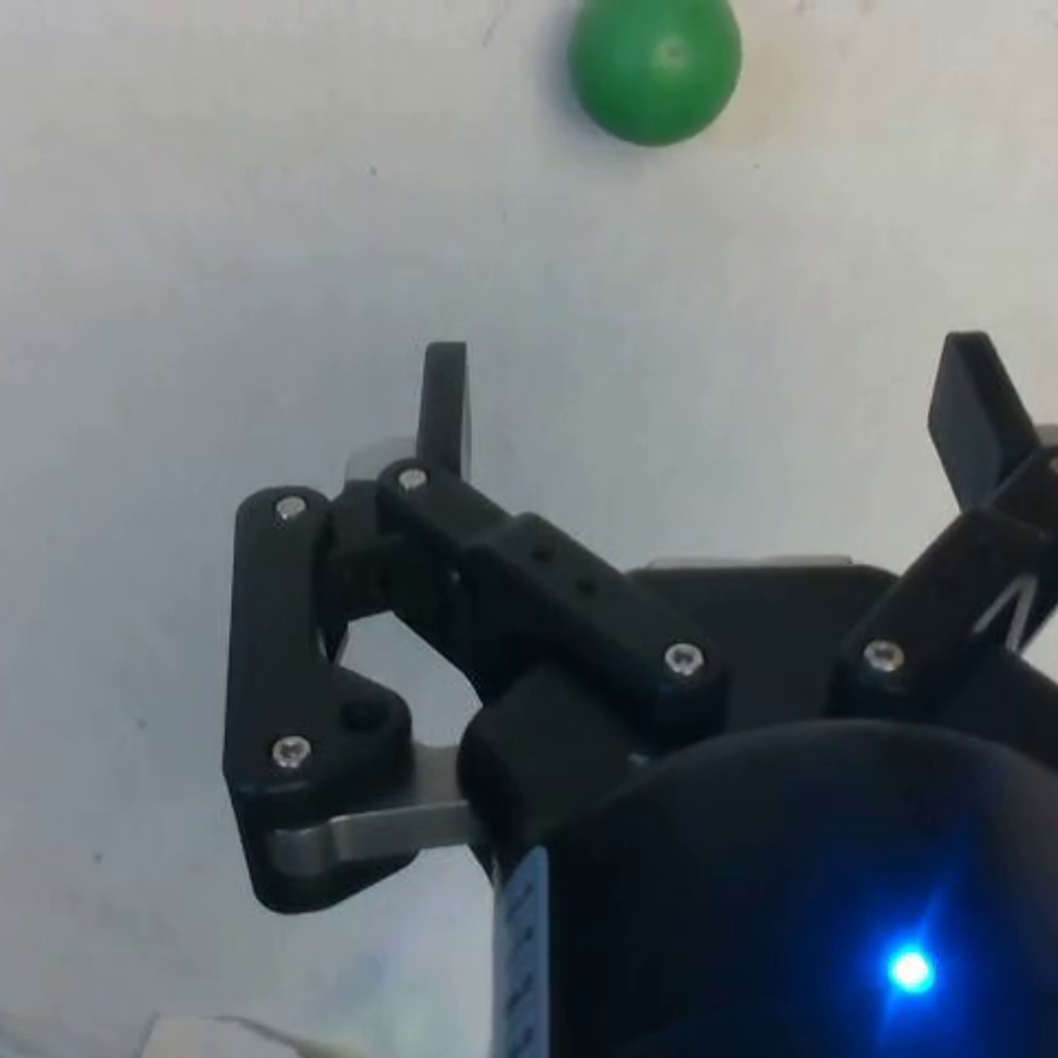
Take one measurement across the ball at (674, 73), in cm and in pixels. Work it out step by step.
Actual size ≈ 4.2 cm
Edge pixels: (569, 73), (739, 73)
Size in pixels = 739 − 569 = 170 px
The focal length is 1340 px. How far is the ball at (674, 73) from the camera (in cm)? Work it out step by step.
Distance from the camera = focal length × actual size ÷ size in pixels = 1340 × 4.2 ÷ 170 = 33.1 cm
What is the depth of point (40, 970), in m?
0.628
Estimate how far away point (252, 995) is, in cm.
62.4
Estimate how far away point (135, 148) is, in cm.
39.1
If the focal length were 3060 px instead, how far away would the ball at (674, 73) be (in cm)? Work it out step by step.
Distance from the camera = focal length × actual size ÷ size in pixels = 3060 × 4.2 ÷ 170 = 75.6 cm
